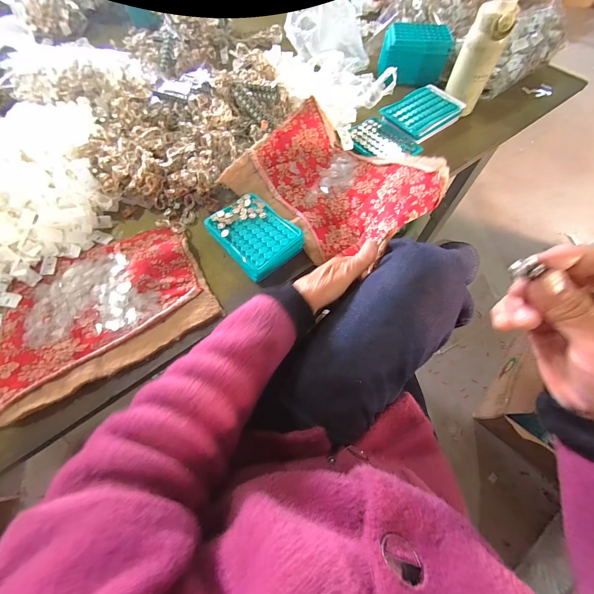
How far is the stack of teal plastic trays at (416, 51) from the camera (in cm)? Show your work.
Opposite edges: (379, 55), (449, 55)
Physical size ≈ 15.8 cm
Size in the image = 449 - 379 = 70 px
Focal length ≈ 270 px
Distance from the camera = focal length · physical size / size in the image = 270 · 15.8 / 70 = 60.9 cm
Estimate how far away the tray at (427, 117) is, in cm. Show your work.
Opposite edges: (379, 113), (465, 105)
Physical size ≈ 17.1 cm
Size in the image = √((465 - 379)² + (113 - 105)²) = 86 px
Distance from the camera = focal length · physical size / size in the image = 270 · 17.1 / 86 = 53.7 cm
